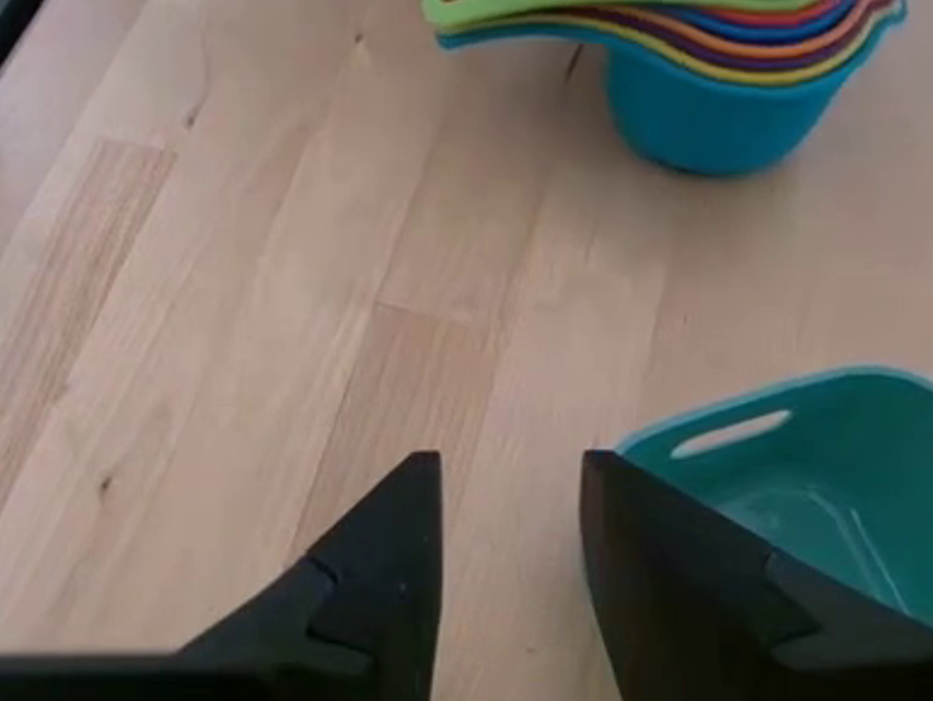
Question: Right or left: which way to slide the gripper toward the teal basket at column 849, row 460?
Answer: right

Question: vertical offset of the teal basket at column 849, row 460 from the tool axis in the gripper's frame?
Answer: down: 4.8 cm

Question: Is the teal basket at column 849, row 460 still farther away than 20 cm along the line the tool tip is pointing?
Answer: no

